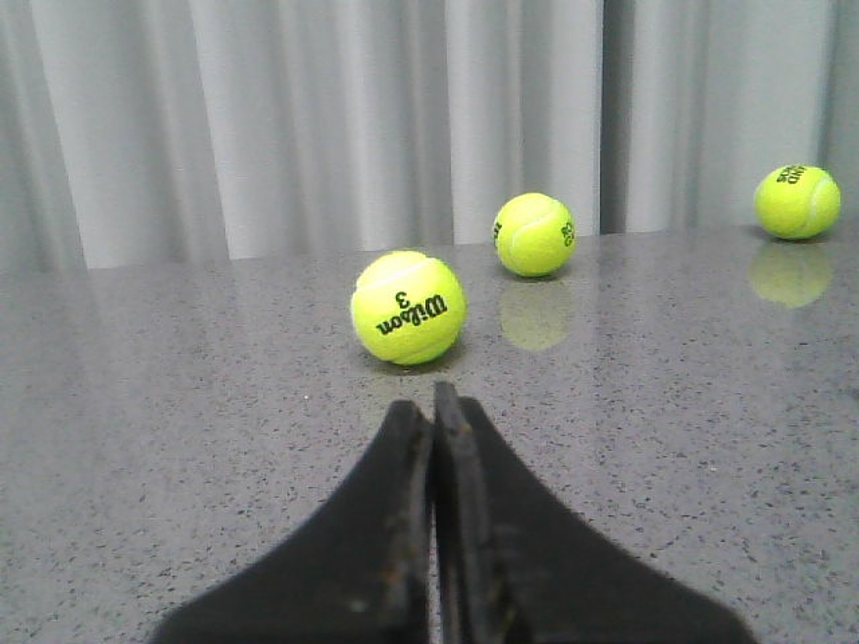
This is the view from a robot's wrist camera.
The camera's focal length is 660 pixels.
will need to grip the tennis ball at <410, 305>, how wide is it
Approximately 6.4 cm.

